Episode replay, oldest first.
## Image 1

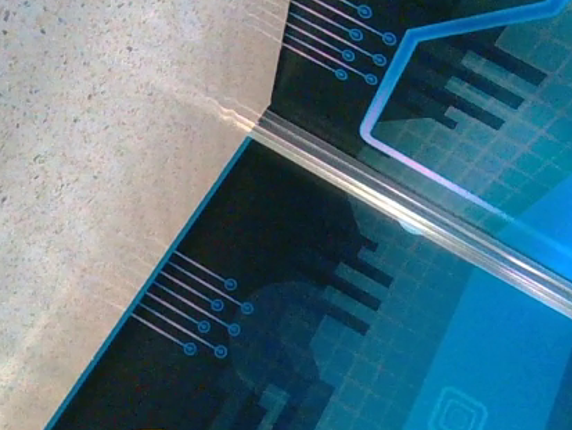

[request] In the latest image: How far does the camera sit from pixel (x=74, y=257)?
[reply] 453 mm
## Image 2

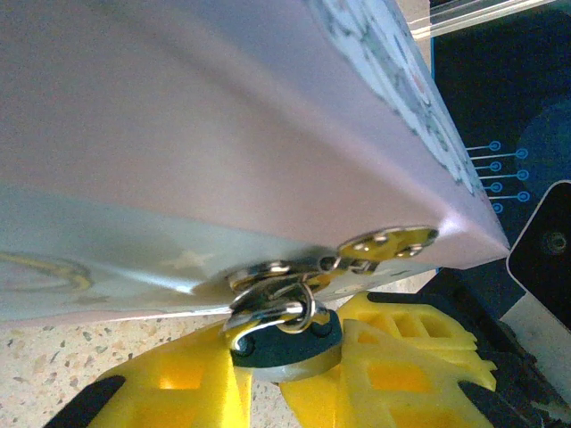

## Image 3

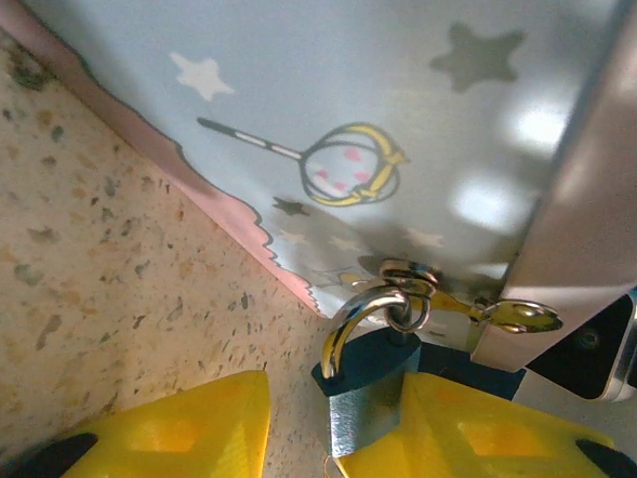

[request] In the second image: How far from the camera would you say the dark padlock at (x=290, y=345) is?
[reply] 75 mm
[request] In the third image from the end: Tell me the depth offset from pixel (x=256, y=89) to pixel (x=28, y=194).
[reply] -391 mm
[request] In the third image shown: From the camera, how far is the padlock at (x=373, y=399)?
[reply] 92 mm
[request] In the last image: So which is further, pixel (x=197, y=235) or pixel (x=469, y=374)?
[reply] pixel (x=469, y=374)
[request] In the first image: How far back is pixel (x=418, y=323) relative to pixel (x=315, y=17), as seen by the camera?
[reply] 131 mm
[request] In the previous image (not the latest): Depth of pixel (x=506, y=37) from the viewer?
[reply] 612 mm
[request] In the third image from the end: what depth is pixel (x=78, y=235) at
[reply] 440 mm
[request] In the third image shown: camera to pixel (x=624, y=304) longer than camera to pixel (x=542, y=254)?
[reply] yes
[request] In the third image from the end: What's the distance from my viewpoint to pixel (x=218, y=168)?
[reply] 761 mm
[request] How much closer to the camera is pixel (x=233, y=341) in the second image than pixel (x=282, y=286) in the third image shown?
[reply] 58 mm
